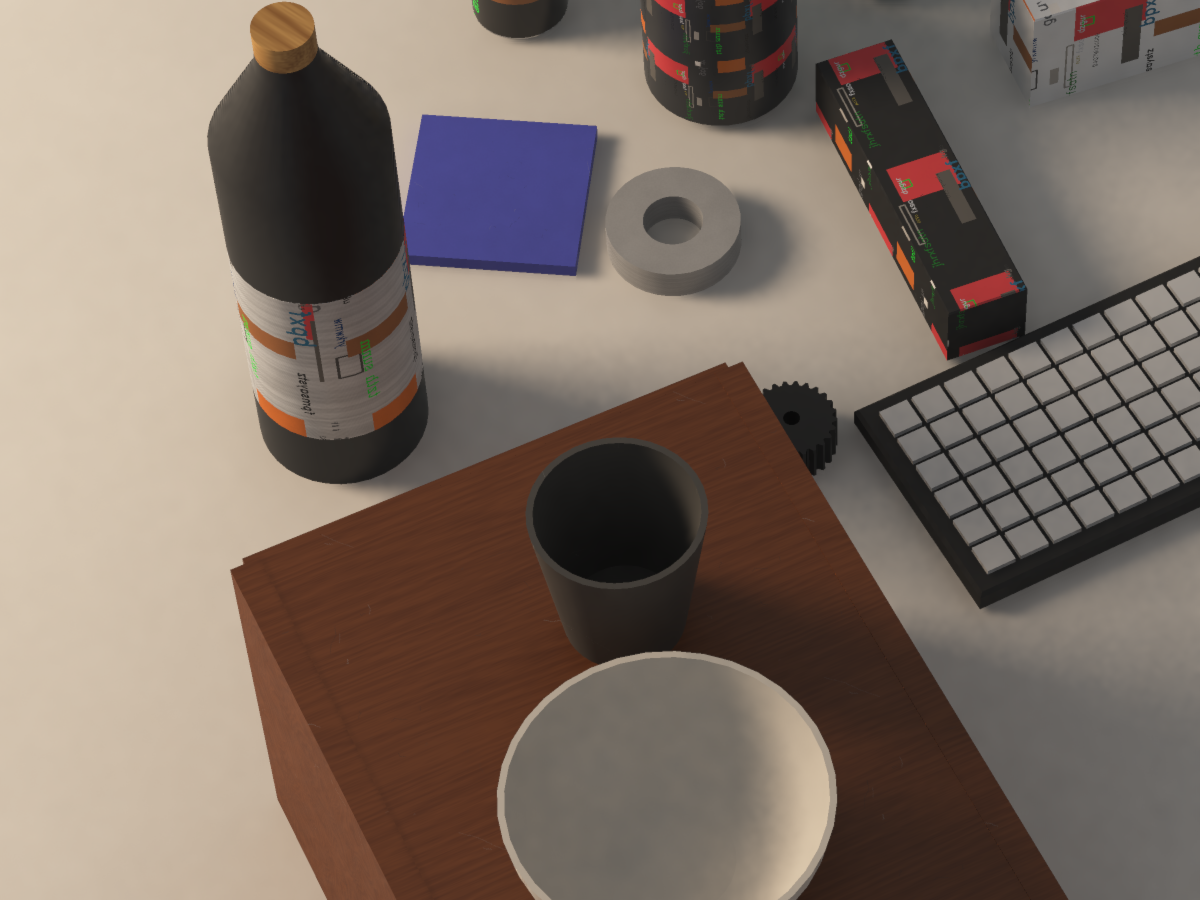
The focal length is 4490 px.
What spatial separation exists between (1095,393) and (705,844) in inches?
18.15

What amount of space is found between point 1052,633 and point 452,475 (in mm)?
352

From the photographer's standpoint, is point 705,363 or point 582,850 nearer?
point 582,850

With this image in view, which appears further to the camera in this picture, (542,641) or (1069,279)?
(1069,279)

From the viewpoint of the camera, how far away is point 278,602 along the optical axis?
201.8 cm

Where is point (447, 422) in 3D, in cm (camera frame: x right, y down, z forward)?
(-7.9, -1.4, 232.2)

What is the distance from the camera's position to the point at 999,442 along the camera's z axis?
7.476 ft

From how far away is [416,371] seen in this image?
227.6 cm

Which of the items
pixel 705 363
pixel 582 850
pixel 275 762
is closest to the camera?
pixel 582 850

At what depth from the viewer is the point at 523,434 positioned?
7.598ft

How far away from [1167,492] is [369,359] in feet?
1.336

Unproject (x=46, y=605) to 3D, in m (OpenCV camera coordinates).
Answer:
(-0.280, 0.079, 2.269)

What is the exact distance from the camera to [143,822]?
219.4 cm

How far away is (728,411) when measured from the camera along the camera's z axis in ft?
6.784

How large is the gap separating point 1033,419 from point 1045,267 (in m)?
0.111

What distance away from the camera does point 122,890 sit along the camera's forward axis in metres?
2.173

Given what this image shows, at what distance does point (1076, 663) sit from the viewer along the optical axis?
2.222 m
